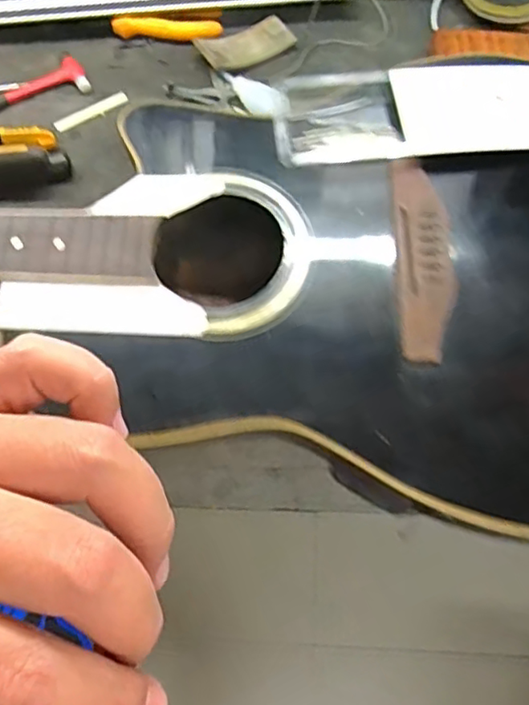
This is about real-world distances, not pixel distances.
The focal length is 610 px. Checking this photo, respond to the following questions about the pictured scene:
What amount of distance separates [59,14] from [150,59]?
11.0 centimetres

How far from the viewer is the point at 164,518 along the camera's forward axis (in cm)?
15.8

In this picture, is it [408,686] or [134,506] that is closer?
[134,506]

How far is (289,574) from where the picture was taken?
3.834 ft

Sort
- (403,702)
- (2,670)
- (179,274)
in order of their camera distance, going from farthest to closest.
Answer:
(403,702)
(179,274)
(2,670)

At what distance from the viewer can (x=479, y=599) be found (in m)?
1.136

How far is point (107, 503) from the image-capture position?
0.149m

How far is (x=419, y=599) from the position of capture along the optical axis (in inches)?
44.83

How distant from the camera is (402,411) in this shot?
0.409 m

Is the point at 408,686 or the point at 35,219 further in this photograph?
the point at 408,686

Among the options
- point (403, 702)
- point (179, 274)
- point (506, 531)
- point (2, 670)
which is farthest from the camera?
point (403, 702)

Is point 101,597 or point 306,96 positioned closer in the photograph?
point 101,597

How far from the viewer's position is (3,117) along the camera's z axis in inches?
24.69

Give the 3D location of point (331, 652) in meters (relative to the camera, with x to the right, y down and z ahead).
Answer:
(0.120, 0.541, 1.117)

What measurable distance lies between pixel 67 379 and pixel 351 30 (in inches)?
25.38

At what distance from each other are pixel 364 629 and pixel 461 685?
0.182m

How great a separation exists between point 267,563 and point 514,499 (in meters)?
0.860

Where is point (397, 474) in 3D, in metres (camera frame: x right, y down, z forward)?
(0.086, 0.079, 0.399)

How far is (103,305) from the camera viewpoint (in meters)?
0.437

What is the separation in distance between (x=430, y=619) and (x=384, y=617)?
8.3cm

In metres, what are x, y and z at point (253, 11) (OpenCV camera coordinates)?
(-0.012, -0.379, 0.676)

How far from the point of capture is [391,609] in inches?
44.76

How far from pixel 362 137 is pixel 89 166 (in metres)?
0.283
